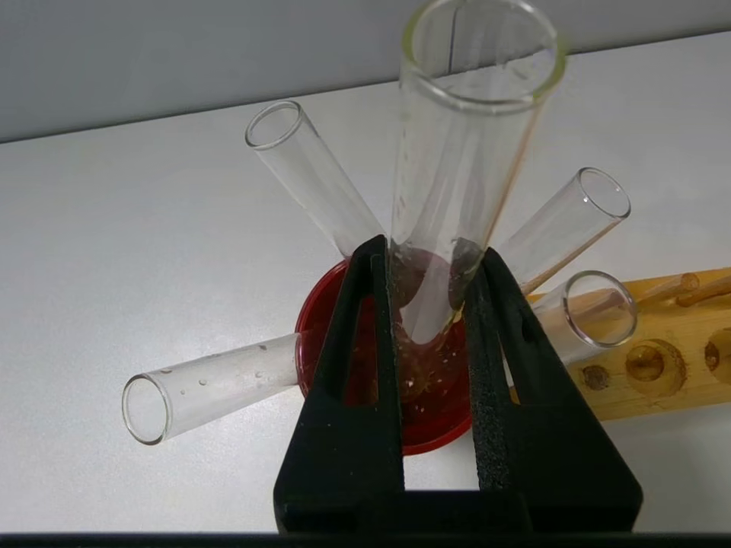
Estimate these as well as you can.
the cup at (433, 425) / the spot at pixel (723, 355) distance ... 11.9 cm.
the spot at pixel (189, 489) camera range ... 27.6 cm.
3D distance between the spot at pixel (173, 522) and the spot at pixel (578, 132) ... 33.1 cm.
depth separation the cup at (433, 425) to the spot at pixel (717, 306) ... 4.2 cm.
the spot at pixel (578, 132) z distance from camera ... 30.3 cm.
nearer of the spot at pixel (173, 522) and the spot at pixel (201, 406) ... The spot at pixel (201, 406).
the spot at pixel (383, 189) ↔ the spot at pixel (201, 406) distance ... 20.6 cm.
